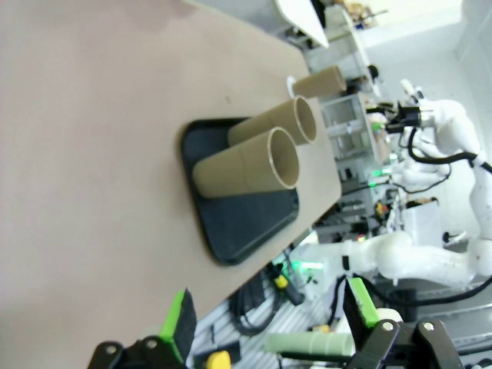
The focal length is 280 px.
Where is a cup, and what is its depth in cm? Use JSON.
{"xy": [262, 164], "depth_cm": 35.3}
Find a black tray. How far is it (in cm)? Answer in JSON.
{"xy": [238, 223], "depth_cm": 52.0}
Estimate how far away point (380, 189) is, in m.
2.127
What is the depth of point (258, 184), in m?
0.378
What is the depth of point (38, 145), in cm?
25.9
